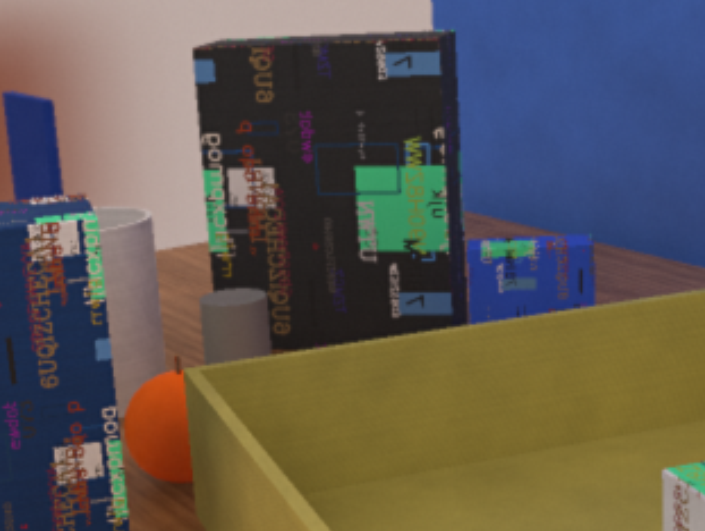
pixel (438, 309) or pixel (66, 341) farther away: pixel (438, 309)
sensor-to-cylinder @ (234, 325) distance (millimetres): 895
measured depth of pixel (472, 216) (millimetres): 1396
